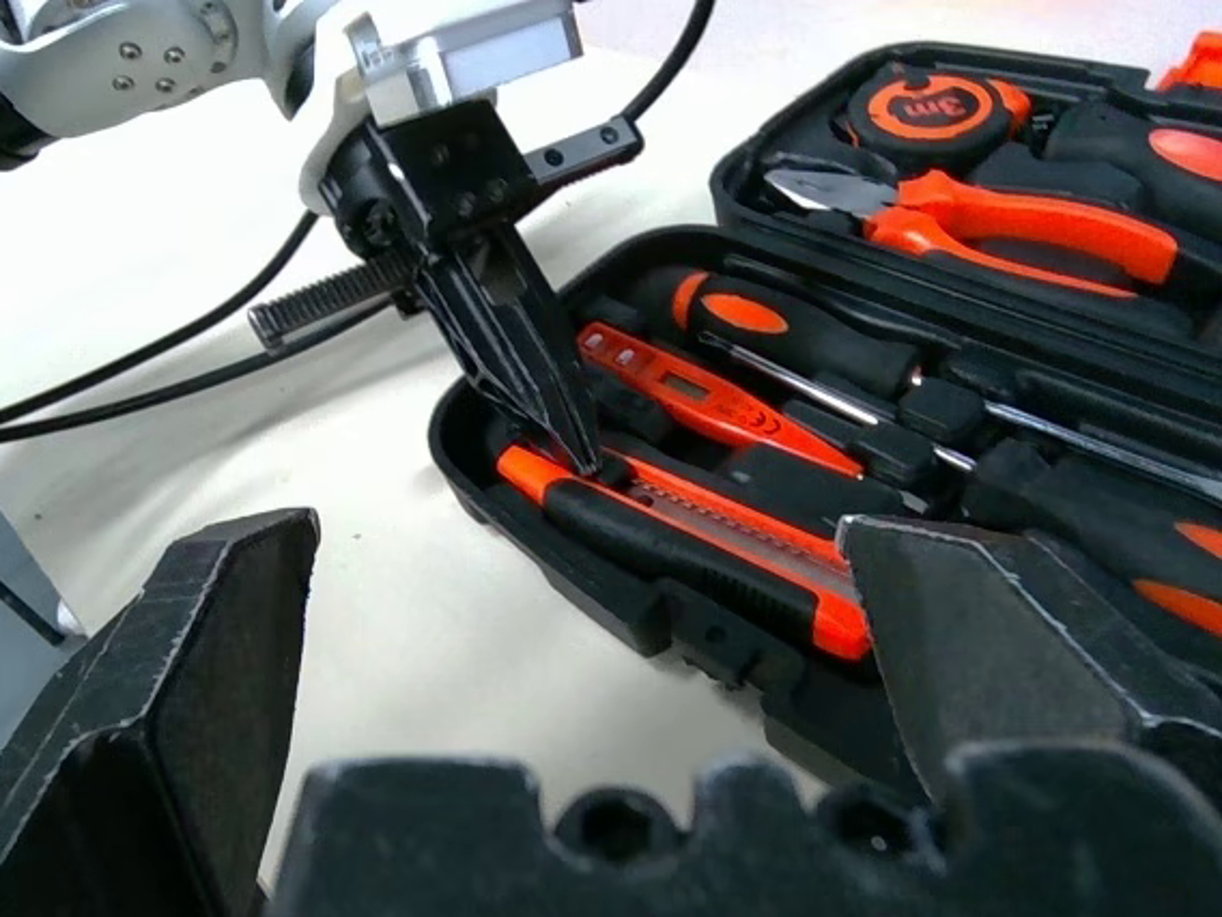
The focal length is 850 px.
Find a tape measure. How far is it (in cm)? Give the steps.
Position in the image: (928, 119)
Endpoints: (847, 110), (1011, 134)
Size in the image = √((1011 - 847)² + (134 - 110)²) = 166 px
Real size ≈ 5.9 cm
Distance from the camera = focal length · real size / size in the image = 850 · 5.9 / 166 = 30.2 cm
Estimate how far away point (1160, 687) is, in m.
0.060
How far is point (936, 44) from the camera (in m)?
0.336
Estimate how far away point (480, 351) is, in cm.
24.6
